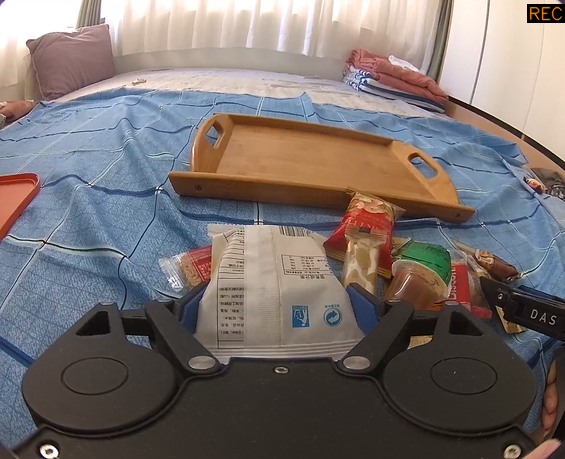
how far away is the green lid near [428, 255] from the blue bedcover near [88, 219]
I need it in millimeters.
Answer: 278 mm
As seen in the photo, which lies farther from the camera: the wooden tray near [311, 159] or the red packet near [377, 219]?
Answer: the wooden tray
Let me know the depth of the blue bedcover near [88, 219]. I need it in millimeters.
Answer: 181 mm
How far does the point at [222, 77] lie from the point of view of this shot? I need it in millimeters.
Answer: 1045 mm
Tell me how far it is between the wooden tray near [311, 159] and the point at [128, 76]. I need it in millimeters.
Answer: 1387 mm
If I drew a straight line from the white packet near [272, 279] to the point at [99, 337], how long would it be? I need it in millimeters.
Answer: 93 mm
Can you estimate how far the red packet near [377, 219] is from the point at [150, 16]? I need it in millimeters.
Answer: 1786 mm
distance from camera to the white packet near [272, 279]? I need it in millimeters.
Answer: 139 mm
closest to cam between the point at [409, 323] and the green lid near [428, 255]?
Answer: the point at [409, 323]
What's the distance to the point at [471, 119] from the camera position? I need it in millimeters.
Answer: 1064 mm
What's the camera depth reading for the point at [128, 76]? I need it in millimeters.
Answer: 1123 mm
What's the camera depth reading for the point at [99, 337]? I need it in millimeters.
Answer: 60 mm
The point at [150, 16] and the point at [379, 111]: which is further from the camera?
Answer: the point at [150, 16]
